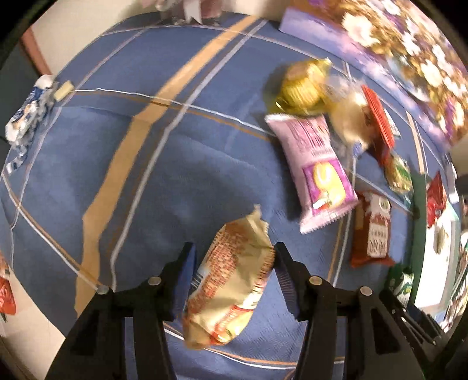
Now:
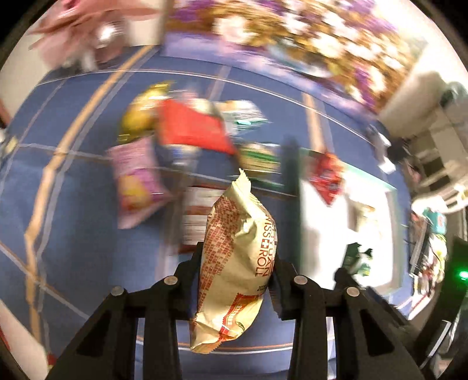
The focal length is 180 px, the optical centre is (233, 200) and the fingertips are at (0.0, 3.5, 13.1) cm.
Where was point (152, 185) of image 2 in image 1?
[347, 182]
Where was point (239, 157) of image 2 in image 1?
[394, 170]
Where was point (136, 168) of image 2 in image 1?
[328, 155]
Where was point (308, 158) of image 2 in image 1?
[424, 183]
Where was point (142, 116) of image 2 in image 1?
[314, 90]
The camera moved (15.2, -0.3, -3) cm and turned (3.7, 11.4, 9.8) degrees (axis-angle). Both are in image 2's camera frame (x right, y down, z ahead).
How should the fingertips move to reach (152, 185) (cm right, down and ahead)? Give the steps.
In image 1: (347, 182)
Lens distortion: too large to triangulate
Depth by eye ≈ 17.8 cm
Right of the camera ≈ -8.7 cm
Down from the camera ≈ -1.7 cm
Offset = (right, down, depth) − fingertips = (-8.7, -1.7, 17.8) − (0.0, 3.5, 13.1) = (-8.7, -5.2, 4.7) cm
Between the fingers? no
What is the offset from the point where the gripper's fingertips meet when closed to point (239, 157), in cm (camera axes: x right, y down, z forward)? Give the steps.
In image 1: (394, 170)
Lens distortion: too large to triangulate
Depth by eye ≈ 23.9 cm
Right of the camera = (x − centre x) × depth ÷ focal length = (239 − 233) × 23.9 ÷ 180 = 0.8 cm
Down from the camera = (y − centre y) × depth ÷ focal length = (157 − 200) × 23.9 ÷ 180 = -5.7 cm
Offset = (right, down, depth) − fingertips = (0.8, -5.7, 23.9) − (0.0, 3.5, 13.1) = (0.8, -9.2, 10.8) cm
Between the fingers? no
